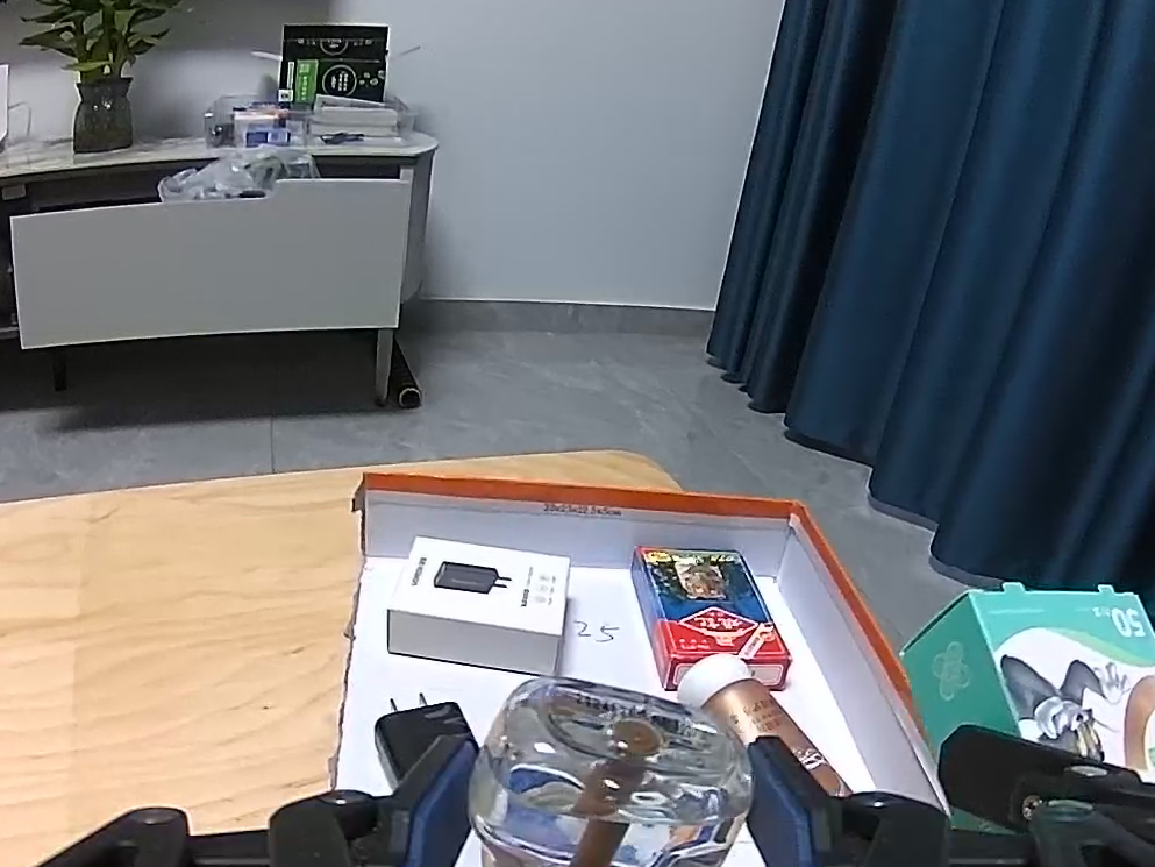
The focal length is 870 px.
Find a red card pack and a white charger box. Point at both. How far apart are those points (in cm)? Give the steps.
Red card pack: pixel (710, 624), depth ≈ 39.9 cm
White charger box: pixel (483, 604), depth ≈ 37.4 cm
Difference across the image ≈ 10.2 cm
Depth difference = 39.9 - 37.4 = 2.5 cm
Distance = √(difference across the image² + depth difference²) = √(10.2² + 2.5²) = 10.5 cm
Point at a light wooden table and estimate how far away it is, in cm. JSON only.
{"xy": [8, 675], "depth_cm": 31.9}
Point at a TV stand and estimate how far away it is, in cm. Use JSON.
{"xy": [195, 267], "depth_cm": 110.5}
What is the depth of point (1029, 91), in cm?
102.6
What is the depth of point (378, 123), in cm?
131.7
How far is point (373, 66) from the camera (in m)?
1.327
